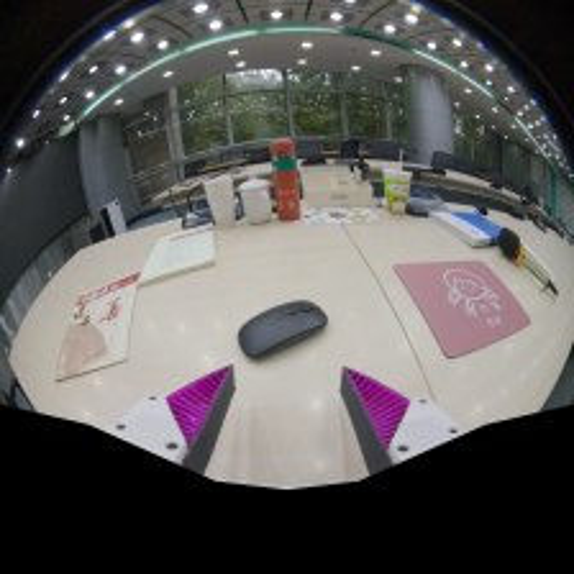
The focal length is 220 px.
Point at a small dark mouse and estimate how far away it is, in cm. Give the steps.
Pixel: (278, 326)
Endpoints: (239, 344), (319, 309)
Size in pixels = √((319 − 239)² + (344 − 309)²) = 87 px
True size ≈ 10.5 cm
Distance from the camera = focal length × true size ÷ size in pixels = 220 × 10.5 ÷ 87 = 26.6 cm
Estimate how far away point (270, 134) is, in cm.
421.1
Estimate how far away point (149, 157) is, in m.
3.863
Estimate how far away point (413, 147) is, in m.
3.176
